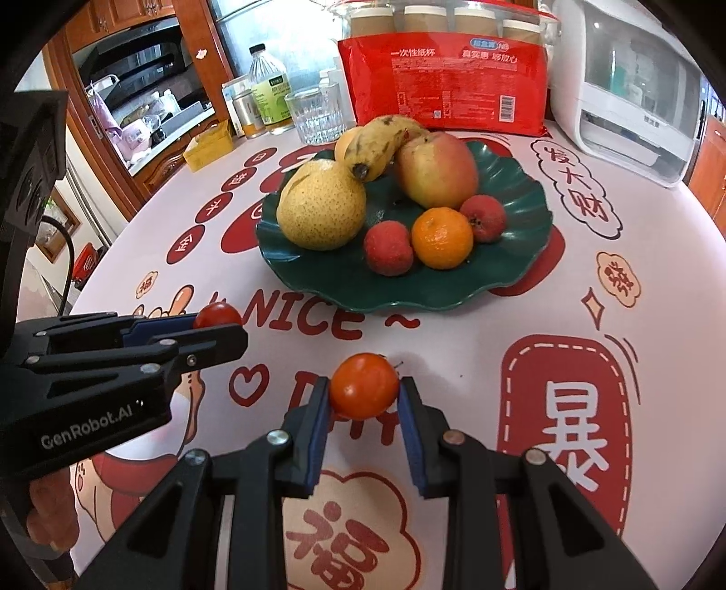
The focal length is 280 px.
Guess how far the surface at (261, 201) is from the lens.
It's about 281 mm away.
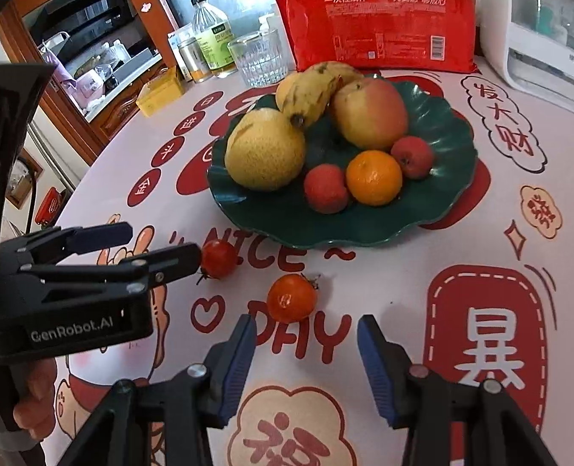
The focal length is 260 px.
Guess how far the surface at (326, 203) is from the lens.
It's about 169 mm away.
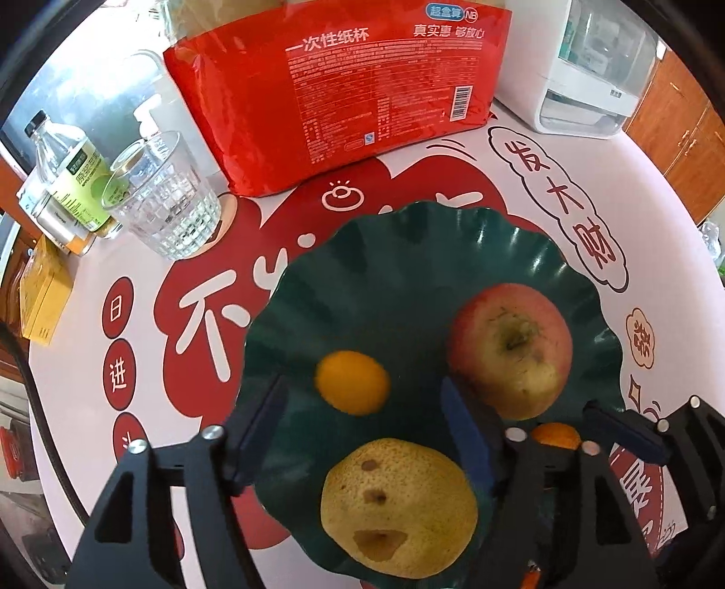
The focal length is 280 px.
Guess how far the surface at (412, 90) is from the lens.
It's about 165 mm away.
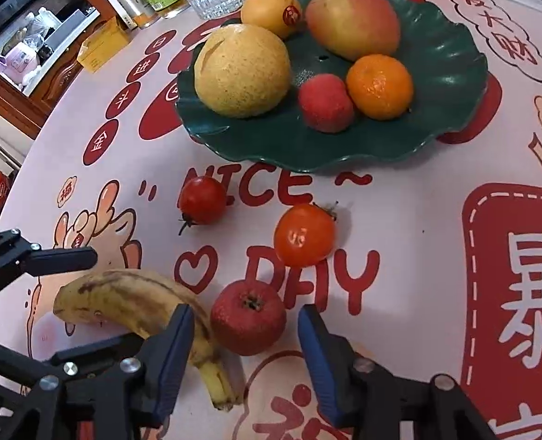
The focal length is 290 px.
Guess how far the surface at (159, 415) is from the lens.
It's about 56 mm away.
